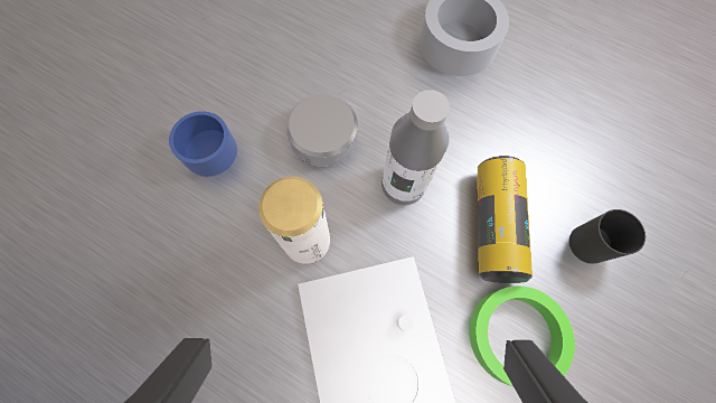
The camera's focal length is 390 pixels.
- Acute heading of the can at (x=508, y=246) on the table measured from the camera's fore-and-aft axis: 2°
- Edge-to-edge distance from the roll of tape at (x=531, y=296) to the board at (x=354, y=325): 3.4cm
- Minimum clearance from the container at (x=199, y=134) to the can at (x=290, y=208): 10.8cm
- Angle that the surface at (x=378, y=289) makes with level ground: 0°
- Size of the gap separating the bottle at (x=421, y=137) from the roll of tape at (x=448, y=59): 14.5cm
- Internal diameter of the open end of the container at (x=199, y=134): 5.7cm
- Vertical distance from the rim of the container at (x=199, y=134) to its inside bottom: 3.6cm
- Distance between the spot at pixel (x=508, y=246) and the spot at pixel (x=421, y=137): 15.6cm
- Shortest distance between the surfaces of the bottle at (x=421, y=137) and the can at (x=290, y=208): 8.1cm
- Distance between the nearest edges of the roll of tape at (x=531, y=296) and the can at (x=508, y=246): 0.4cm
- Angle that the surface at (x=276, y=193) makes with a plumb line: 90°
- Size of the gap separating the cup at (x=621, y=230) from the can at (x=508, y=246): 5.9cm
